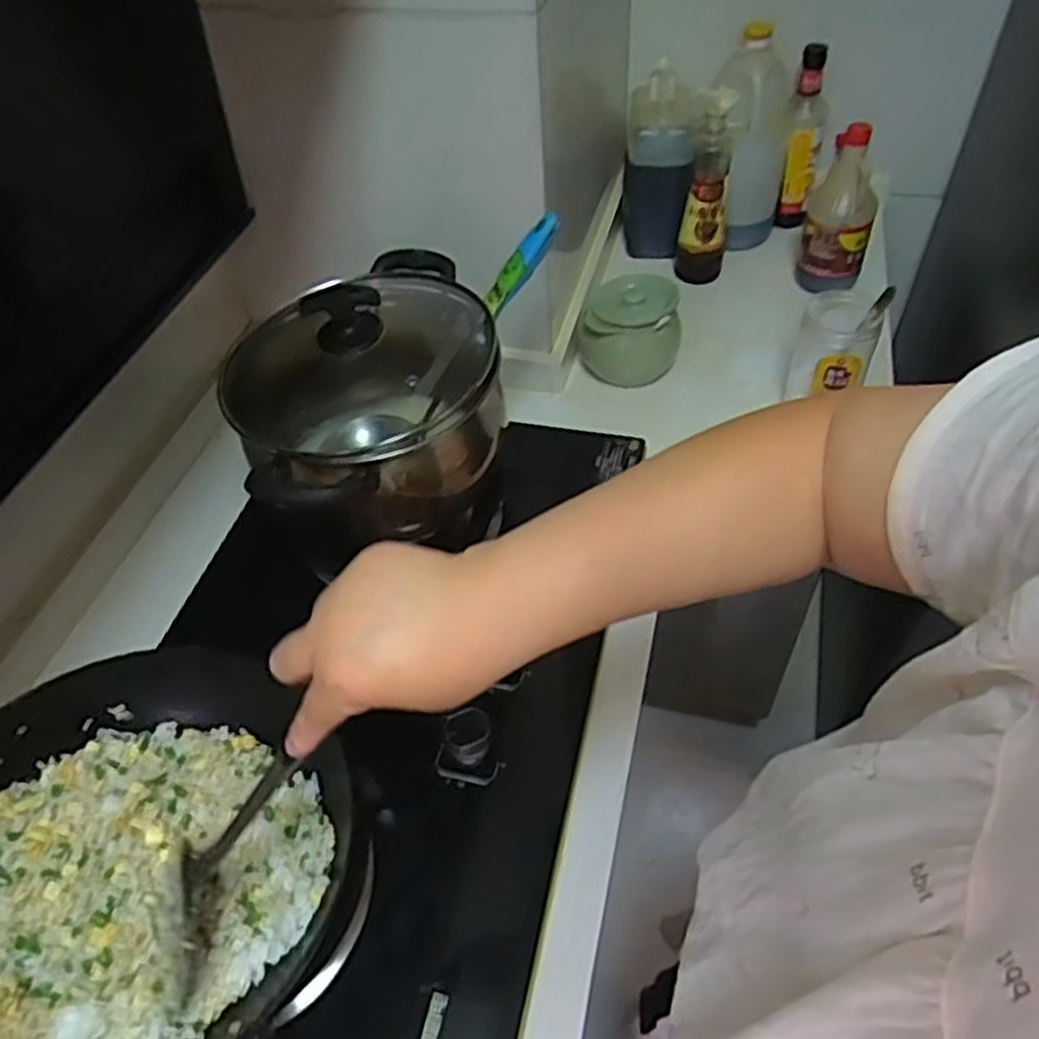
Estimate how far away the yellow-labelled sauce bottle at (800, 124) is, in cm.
111.8
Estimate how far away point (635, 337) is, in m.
0.959
